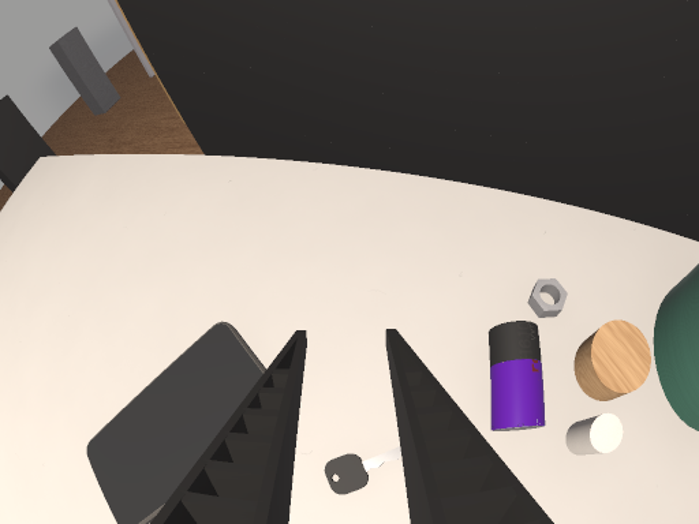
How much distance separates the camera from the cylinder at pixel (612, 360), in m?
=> Around 0.13 m.
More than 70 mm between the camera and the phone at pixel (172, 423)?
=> yes
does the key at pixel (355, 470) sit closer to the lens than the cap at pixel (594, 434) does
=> no
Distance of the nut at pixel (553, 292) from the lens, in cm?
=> Approximately 17 cm.
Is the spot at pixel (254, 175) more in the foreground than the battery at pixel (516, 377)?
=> no
